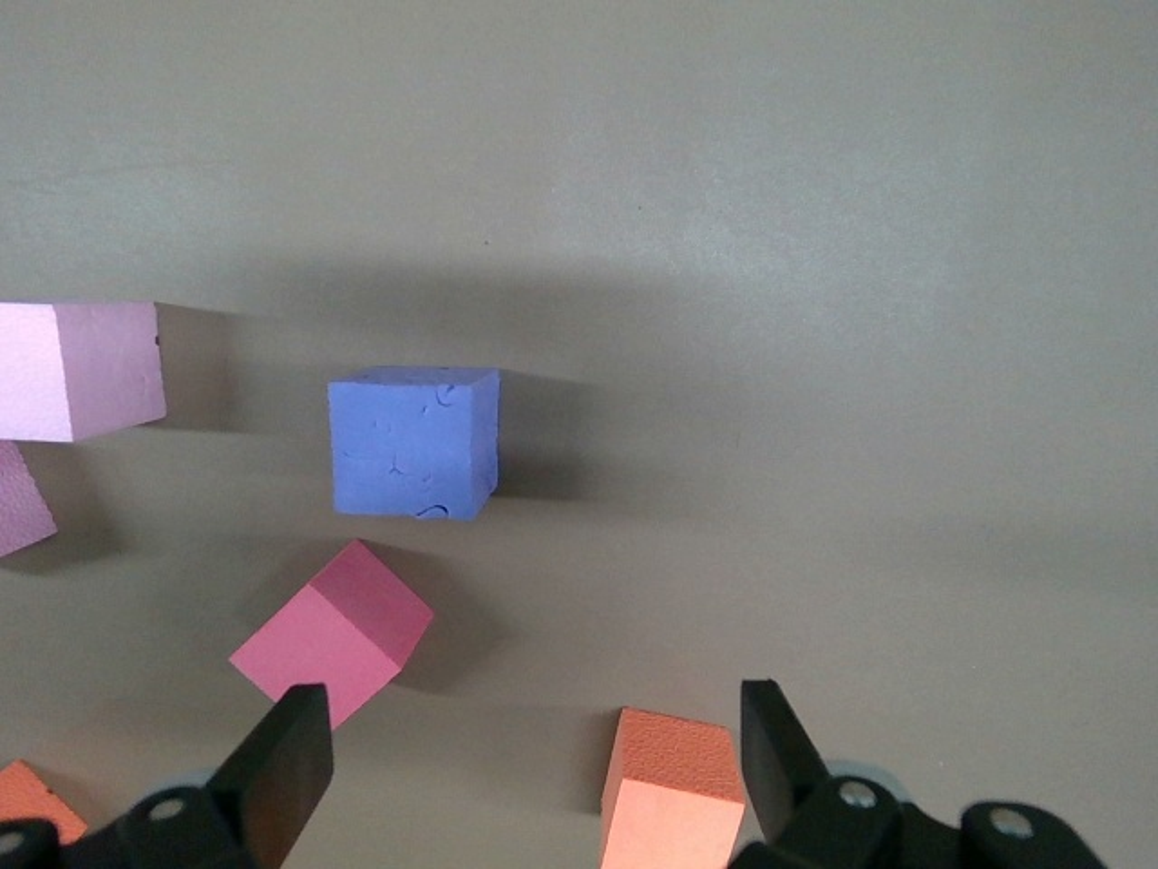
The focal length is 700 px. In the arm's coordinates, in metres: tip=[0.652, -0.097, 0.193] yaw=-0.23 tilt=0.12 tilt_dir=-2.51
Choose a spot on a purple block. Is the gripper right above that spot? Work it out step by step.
Purple block: at (109, 372)
Spot straight below the gripper: (589, 473)
Gap right in the picture: about -0.219 m
Gap up in the picture: about 0.057 m
Picture right, in the arm's axes = (cos(yaw), sin(yaw)) = (cos(-0.23), sin(-0.23)) = (0.974, -0.228)
Picture up, in the arm's axes = (-sin(yaw), cos(yaw)) = (0.228, 0.974)
Move = gap right * picture right + gap up * picture up = -0.219 * (0.974, -0.228) + 0.057 * (0.228, 0.974) = (-0.200, 0.105) m
Target = tip + move = (0.652, -0.097) + (-0.200, 0.105) = (0.452, 0.008) m
Length of the move = sqrt((-0.200)^2 + 0.105^2) = 0.226 m
Lined up (within 0.02 m)? 0.226 >= 0.02, so no
